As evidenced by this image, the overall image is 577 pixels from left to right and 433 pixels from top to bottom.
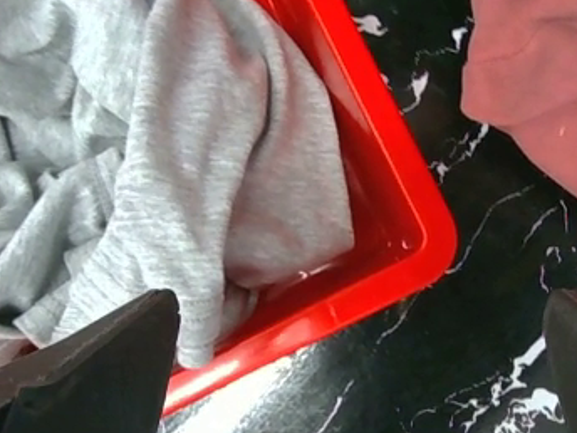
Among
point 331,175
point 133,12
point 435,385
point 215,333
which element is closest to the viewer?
point 215,333

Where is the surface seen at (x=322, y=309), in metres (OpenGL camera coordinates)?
(0.014, -0.036, -0.253)

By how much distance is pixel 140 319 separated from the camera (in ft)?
0.423

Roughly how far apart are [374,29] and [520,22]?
0.495 ft

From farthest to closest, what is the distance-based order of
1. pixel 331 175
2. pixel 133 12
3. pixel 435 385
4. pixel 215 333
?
pixel 435 385
pixel 331 175
pixel 133 12
pixel 215 333

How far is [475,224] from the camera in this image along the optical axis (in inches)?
12.98

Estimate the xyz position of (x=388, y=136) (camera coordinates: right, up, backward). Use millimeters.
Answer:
(40, 32, -258)

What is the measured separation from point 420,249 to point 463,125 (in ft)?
0.355

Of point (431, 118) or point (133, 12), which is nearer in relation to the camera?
point (133, 12)

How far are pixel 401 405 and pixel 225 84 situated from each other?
179 mm

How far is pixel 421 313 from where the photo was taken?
329 mm

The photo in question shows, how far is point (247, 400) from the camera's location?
33.4cm

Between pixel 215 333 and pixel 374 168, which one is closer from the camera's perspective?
pixel 215 333

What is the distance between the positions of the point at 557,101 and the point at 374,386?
0.172 metres

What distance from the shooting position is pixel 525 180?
32.9 centimetres

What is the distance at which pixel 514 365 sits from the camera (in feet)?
1.057

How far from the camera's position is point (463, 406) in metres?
0.323

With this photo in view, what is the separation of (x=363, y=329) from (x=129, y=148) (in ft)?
0.506

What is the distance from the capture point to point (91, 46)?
28.0cm

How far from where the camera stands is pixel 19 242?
0.838 ft

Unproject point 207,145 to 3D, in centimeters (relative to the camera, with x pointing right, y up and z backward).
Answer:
(-3.0, 2.7, -25.2)

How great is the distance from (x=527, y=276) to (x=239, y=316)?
0.147 m

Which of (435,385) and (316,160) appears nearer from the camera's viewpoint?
(316,160)
